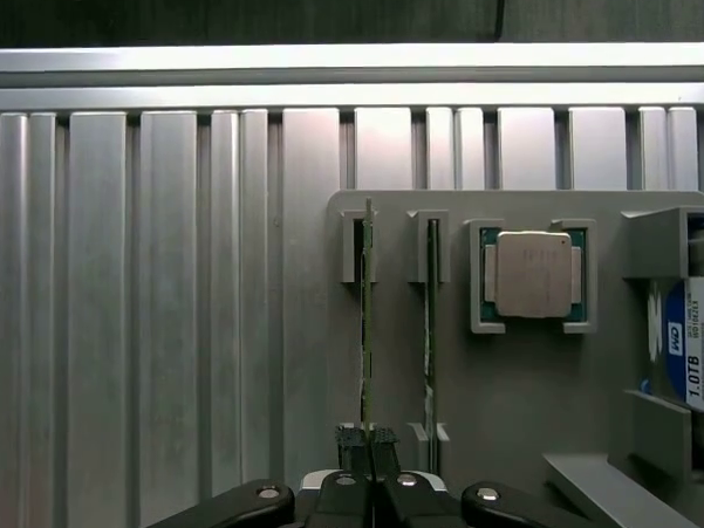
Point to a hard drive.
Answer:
[691, 352]

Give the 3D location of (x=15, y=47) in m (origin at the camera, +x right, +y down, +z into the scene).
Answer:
(-0.814, -0.525, 1.095)

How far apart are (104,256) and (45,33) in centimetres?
118.3

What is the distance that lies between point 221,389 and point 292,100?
164 millimetres

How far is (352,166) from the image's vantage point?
0.843 feet

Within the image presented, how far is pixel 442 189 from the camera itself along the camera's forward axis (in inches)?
10.04

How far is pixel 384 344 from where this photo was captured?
244 millimetres

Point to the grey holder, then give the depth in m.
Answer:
(507, 393), 0.244 m

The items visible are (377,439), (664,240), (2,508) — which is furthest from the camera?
(2,508)

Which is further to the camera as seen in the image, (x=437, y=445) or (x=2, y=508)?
(x=2, y=508)

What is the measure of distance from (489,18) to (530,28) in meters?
0.105

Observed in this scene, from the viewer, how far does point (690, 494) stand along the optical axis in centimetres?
24.6

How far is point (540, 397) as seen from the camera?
24.5 cm

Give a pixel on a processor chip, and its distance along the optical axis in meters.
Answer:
(534, 275), 0.232 meters

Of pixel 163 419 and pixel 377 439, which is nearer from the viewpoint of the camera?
pixel 377 439

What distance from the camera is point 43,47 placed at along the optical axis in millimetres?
1097

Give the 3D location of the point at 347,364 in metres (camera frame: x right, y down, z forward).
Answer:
(-0.003, 0.054, 0.246)

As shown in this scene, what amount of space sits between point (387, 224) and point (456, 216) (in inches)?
1.46

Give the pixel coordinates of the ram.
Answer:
[366, 333]

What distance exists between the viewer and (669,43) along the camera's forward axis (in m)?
0.262

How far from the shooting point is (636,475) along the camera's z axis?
245 mm
